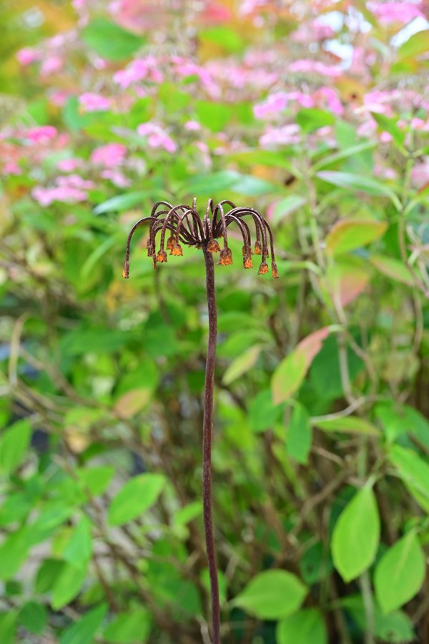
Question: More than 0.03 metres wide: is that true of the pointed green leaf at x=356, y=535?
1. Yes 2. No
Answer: 1

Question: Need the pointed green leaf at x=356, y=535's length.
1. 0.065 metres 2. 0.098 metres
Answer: 2

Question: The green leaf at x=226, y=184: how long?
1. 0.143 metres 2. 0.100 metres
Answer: 2

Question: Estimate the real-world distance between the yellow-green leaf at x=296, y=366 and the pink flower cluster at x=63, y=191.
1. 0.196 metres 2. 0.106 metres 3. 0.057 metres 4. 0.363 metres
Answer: 4

